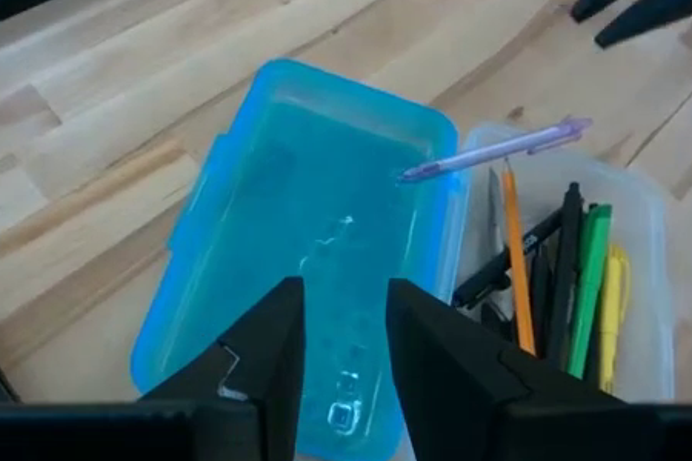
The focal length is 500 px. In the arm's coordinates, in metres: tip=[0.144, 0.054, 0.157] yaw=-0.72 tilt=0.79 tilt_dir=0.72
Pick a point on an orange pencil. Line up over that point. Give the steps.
Orange pencil: at (520, 281)
Going straight down, the gripper lands at: (281, 384)
Error right in the picture ≈ 0.138 m
Error up in the picture ≈ 0.056 m
Picture right, in the arm's axes = (cos(yaw), sin(yaw)) = (cos(-0.72), sin(-0.72)) = (0.752, -0.659)
Picture up, in the arm's axes = (-sin(yaw), cos(yaw)) = (0.659, 0.752)
Move = error right × picture right + error up × picture up = 0.138 × (0.752, -0.659) + 0.056 × (0.659, 0.752) = (0.141, -0.049) m
Target = tip + move = (0.144, 0.054) + (0.141, -0.049) = (0.285, 0.005) m
Distance to move = √(0.141² + (-0.049)²) = 0.149 m
Lined up to begin with (within 0.02 m)? 0.149 ≥ 0.02, so no
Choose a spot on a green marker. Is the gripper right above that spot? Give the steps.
Green marker: at (598, 214)
Going straight down, the gripper lands at: (281, 384)
Error right in the picture ≈ 0.200 m
Error up in the picture ≈ 0.102 m
Picture right, in the arm's axes = (cos(yaw), sin(yaw)) = (cos(-0.72), sin(-0.72)) = (0.752, -0.659)
Picture up, in the arm's axes = (-sin(yaw), cos(yaw)) = (0.659, 0.752)
Move = error right × picture right + error up × picture up = 0.200 × (0.752, -0.659) + 0.102 × (0.659, 0.752) = (0.218, -0.055) m
Target = tip + move = (0.144, 0.054) + (0.218, -0.055) = (0.362, -0.001) m
Distance to move = √(0.218² + (-0.055)²) = 0.225 m
Lined up (within 0.02 m)? 0.225 ≥ 0.02, so no
